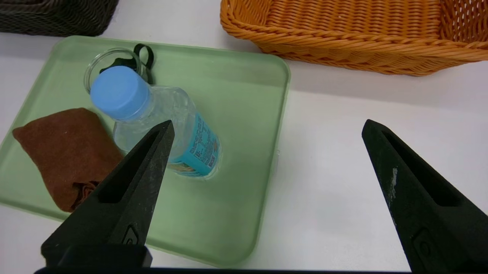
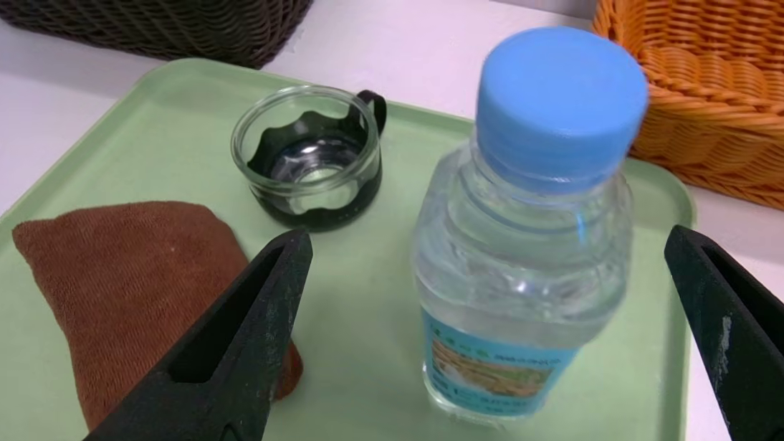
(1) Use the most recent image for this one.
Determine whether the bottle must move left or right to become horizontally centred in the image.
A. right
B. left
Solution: B
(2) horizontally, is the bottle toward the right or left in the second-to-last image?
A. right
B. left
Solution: B
